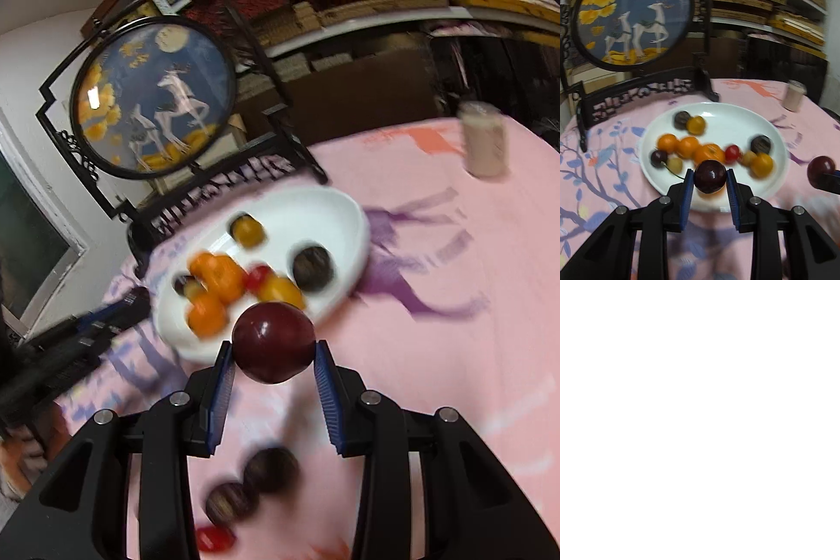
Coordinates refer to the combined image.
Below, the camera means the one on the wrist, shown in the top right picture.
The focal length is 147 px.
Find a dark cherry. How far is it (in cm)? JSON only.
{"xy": [709, 180], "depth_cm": 10.9}
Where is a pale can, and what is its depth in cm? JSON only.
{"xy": [795, 96], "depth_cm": 38.2}
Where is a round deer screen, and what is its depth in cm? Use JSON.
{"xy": [633, 22], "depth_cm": 21.8}
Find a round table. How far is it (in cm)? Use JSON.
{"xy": [597, 189], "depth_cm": 18.0}
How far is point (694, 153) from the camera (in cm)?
22.4
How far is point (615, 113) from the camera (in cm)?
32.3
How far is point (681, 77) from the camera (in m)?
0.386
